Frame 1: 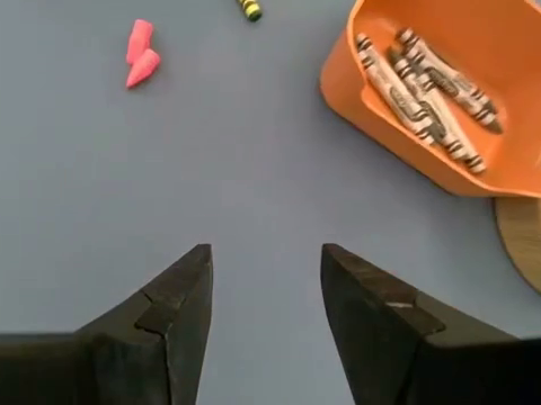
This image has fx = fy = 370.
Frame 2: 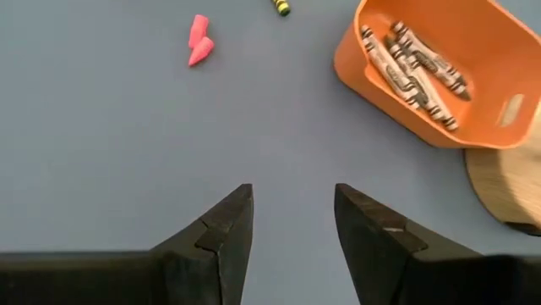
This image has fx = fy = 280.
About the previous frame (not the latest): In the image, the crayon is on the right.
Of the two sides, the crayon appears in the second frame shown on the right.
